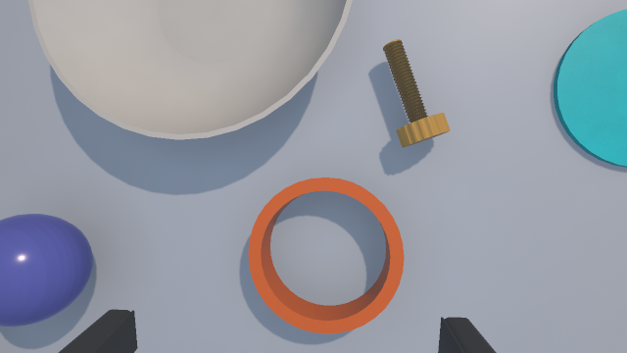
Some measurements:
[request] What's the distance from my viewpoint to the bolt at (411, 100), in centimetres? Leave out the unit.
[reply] 20.1
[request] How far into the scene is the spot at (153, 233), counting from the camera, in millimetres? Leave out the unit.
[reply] 239
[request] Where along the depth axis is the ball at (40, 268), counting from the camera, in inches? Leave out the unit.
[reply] 7.5
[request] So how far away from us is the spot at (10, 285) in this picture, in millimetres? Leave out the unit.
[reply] 182
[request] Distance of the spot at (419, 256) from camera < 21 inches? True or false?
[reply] true
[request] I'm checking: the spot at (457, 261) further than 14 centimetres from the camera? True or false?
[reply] true
